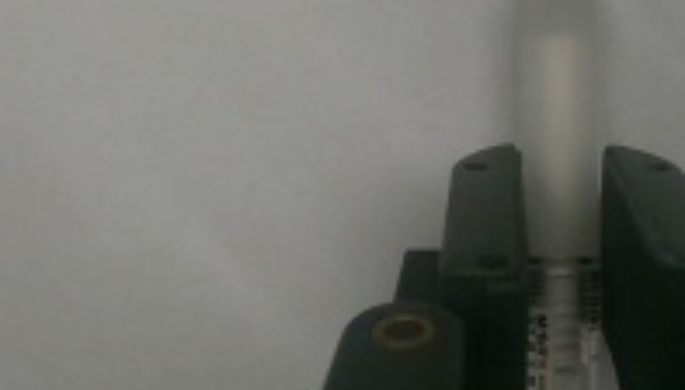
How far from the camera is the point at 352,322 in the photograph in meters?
0.07

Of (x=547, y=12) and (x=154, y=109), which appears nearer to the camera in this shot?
(x=547, y=12)

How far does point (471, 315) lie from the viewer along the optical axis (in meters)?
0.07

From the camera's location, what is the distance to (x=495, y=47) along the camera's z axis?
11.1cm

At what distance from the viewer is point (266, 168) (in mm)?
115

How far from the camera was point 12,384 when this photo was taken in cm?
11.8

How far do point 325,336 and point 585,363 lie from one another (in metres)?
0.04

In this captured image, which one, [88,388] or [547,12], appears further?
[88,388]

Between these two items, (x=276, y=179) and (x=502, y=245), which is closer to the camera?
(x=502, y=245)

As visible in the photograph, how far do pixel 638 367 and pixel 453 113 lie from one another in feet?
0.17

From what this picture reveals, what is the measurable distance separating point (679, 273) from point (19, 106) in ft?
0.32

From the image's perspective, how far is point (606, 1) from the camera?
0.11m

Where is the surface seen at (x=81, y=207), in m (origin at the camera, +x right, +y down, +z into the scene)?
(-0.037, 0.002, 0.118)

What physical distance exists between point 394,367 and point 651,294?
0.081 ft

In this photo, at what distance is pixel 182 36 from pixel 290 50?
1.6cm

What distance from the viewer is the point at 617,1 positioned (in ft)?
0.36

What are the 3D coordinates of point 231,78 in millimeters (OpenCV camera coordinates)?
(-16, -17, 117)

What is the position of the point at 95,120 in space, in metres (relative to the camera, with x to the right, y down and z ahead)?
(-0.035, -0.011, 0.119)

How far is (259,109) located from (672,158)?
62 mm

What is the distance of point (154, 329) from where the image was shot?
115 millimetres

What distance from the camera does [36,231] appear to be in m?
0.12
